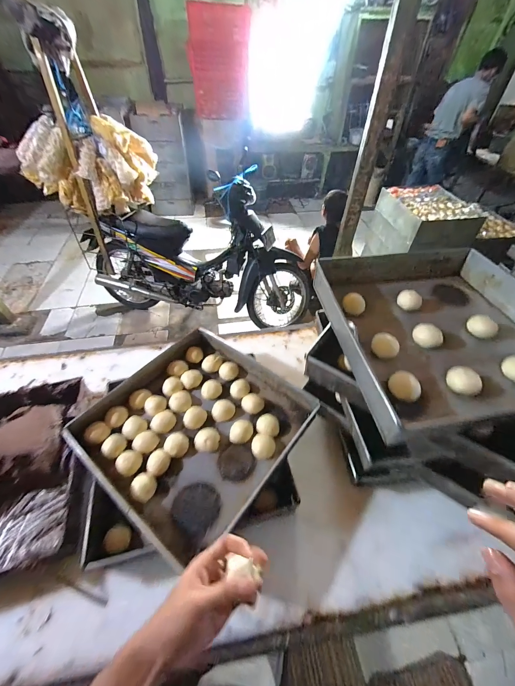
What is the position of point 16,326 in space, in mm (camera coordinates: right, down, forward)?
(-1923, -134, 2230)

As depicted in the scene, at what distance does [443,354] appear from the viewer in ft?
1.846

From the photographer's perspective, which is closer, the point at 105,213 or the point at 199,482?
the point at 199,482

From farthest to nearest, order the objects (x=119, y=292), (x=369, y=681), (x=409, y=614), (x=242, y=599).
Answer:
1. (x=119, y=292)
2. (x=369, y=681)
3. (x=409, y=614)
4. (x=242, y=599)

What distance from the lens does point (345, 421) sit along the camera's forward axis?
0.612m

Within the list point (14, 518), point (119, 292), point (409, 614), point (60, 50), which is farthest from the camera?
point (119, 292)

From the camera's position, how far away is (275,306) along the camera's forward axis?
2106mm

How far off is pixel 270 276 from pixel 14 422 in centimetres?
160.8

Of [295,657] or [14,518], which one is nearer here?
[14,518]

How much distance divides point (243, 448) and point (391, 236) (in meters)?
2.404

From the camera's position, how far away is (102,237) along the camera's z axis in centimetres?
192.6

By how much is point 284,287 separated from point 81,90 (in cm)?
164.1

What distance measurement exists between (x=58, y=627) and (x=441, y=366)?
0.829 meters

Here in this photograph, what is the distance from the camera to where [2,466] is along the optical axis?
597 mm

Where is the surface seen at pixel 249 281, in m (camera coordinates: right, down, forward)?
(-0.058, -0.436, 1.968)

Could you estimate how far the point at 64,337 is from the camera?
6.998ft

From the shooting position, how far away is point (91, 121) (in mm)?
1642

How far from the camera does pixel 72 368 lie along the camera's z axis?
0.877 meters

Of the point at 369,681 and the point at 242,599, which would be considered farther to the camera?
the point at 369,681

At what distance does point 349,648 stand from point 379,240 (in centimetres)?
265.1

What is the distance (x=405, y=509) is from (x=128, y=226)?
2118 mm

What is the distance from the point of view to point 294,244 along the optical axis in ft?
7.561

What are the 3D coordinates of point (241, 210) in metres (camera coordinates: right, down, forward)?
(-0.106, -0.854, 1.800)
